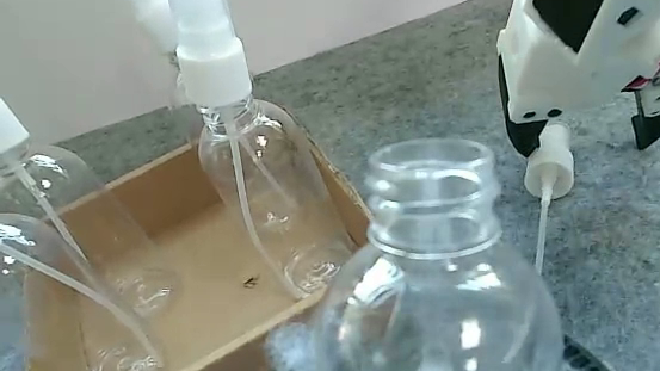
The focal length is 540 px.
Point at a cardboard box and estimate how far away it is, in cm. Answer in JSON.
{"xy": [216, 325], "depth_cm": 26.3}
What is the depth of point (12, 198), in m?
0.22
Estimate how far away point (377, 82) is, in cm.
37.5
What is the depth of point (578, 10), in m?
0.17
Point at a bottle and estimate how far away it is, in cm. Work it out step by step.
Pixel: (256, 158)
Opposite edges: (201, 159), (284, 112)
Size in pixels = sqrt((284 - 201)^2 + (159 - 112)^2) = 95 px
True size ≈ 3.6 cm
Distance = focal length * true size / size in pixels = 540 * 3.6 / 95 = 20.5 cm
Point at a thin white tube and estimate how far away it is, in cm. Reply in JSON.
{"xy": [28, 260], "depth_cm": 19.8}
